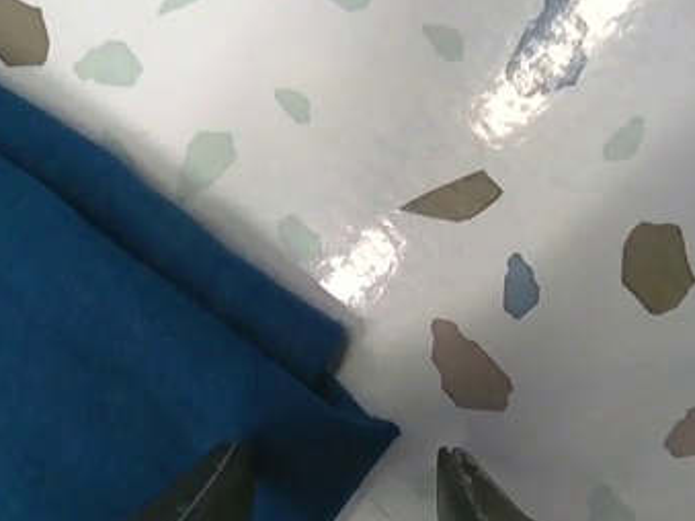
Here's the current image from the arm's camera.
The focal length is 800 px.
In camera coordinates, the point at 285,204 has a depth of 160 mm.
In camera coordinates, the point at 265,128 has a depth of 160 mm.
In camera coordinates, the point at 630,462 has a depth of 142 mm.
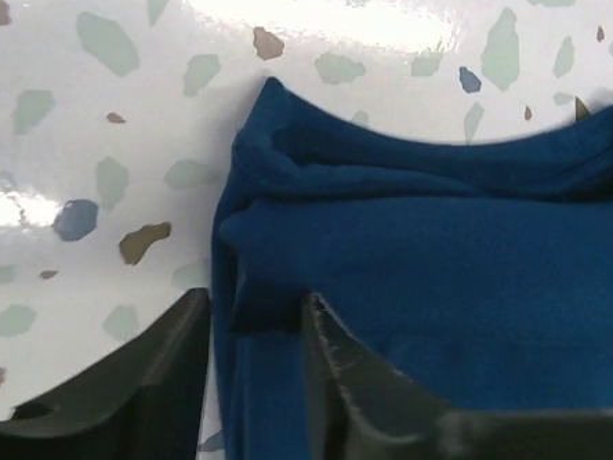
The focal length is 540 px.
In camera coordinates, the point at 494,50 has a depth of 187 mm.
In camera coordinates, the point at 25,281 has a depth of 169 mm.
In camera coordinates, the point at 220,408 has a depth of 206 mm.
